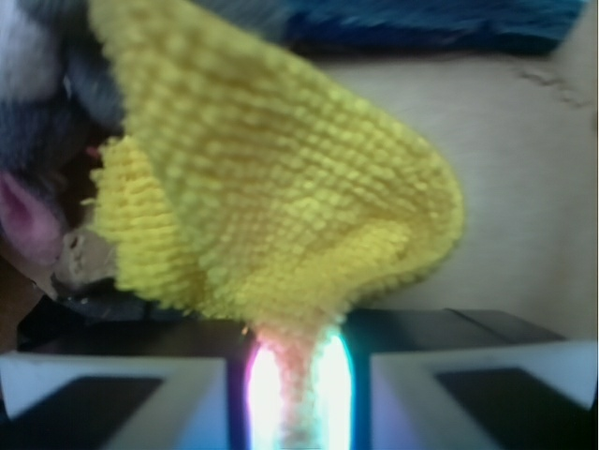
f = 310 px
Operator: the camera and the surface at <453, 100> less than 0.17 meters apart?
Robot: Yes
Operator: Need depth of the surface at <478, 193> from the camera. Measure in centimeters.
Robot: 6.8
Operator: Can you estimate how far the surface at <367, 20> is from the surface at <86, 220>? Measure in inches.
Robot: 3.1
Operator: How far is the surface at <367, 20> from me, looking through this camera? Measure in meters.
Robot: 0.060
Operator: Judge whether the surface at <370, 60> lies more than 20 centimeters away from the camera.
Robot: No
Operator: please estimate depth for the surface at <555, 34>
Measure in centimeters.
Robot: 5.9
